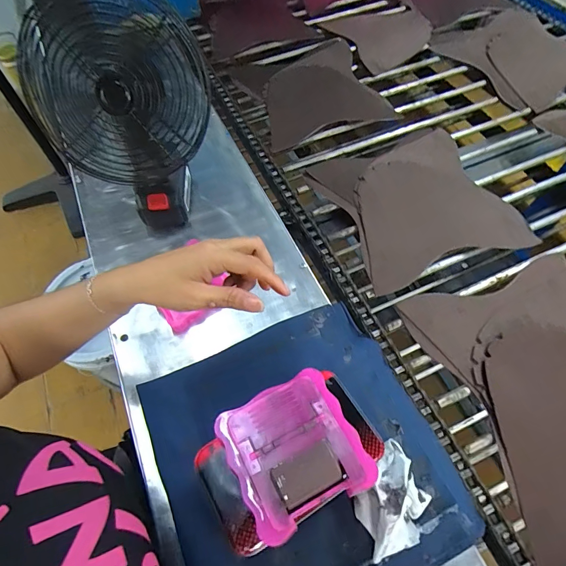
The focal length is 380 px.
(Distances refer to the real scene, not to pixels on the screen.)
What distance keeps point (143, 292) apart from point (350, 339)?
281 mm

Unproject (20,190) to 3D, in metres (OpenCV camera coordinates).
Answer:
(-1.119, -0.394, 1.565)

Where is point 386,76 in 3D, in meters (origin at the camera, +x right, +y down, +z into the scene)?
(0.226, -0.452, 0.839)

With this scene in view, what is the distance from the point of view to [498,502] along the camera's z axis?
43.5cm

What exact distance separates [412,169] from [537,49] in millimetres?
499

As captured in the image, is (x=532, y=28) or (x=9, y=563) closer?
(x=9, y=563)

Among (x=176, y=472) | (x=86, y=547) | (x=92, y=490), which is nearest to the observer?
(x=86, y=547)

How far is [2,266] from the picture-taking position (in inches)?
62.45

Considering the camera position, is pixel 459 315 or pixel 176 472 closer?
pixel 176 472

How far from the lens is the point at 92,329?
36.6 cm

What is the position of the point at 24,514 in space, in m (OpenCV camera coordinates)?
(-0.154, 0.137, 0.219)

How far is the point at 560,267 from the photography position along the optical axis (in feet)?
1.896

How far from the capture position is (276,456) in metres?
0.316

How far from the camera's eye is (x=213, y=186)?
0.671 meters

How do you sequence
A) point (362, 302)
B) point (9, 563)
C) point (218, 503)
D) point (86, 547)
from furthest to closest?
point (362, 302) > point (218, 503) > point (86, 547) > point (9, 563)

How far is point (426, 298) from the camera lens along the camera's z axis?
54.3cm

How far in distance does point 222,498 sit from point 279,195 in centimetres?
48.2

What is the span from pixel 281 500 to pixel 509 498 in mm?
293

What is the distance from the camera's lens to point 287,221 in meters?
0.665

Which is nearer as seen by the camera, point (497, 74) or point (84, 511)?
point (84, 511)

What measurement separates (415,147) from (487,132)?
0.721ft

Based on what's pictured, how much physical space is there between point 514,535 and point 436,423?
127 mm

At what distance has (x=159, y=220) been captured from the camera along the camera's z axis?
58.4cm
